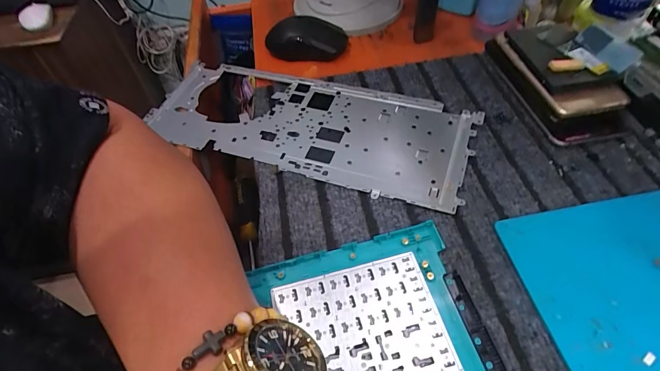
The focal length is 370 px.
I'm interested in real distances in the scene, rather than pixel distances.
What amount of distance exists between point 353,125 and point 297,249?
5.94 inches

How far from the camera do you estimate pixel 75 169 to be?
239 millimetres

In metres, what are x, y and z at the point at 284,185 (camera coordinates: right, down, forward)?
(-0.042, 0.000, 0.340)

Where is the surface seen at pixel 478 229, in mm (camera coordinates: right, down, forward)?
(119, 36, 298)

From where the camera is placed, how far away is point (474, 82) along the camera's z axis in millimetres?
413

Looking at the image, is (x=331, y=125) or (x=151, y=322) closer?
(x=151, y=322)

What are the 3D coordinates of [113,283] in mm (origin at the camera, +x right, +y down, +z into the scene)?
(-118, 54, 203)

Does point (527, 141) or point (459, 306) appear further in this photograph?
point (527, 141)

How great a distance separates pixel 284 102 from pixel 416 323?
26.8cm

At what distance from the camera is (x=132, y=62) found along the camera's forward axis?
4.301 ft

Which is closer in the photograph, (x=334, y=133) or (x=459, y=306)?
(x=459, y=306)

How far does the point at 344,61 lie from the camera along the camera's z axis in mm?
465

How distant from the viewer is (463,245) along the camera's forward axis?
0.292m

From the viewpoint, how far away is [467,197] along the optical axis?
31.9cm

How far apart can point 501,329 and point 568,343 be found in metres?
0.041

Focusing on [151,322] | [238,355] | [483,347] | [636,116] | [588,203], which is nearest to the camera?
[238,355]

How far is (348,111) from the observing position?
0.396m

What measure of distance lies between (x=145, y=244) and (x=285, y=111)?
23.3 centimetres

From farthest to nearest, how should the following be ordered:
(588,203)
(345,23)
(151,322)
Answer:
(345,23) → (588,203) → (151,322)

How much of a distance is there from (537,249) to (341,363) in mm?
168

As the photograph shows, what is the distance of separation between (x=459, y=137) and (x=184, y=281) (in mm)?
273

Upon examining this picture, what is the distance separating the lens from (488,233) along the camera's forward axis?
29.6 centimetres

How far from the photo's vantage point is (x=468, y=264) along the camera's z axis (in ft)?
0.922
